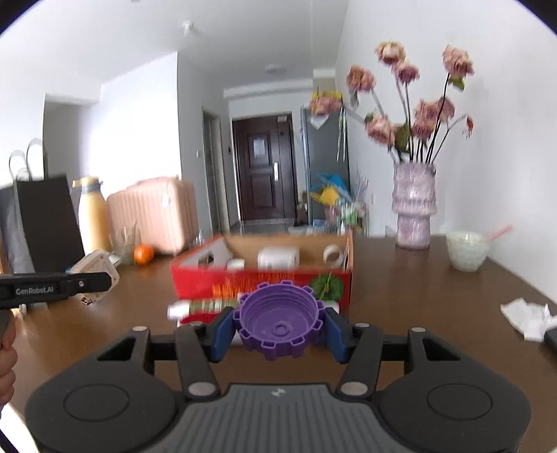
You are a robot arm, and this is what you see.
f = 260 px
(1) which one closer to camera, the point at <197, 274> or the point at <342, 177>?
Solution: The point at <197, 274>
(2) Find the depth of the point at <339, 166>.
Solution: 3.10 metres
(3) What distance is the point at <345, 58> from the camera at?
Solution: 2.22 metres
(4) how far away is the point at <346, 70> from the camera in this shot
Solution: 2.30 metres
(5) Along the viewing direction, how far away is the point at <77, 258>?
Solution: 0.60 metres
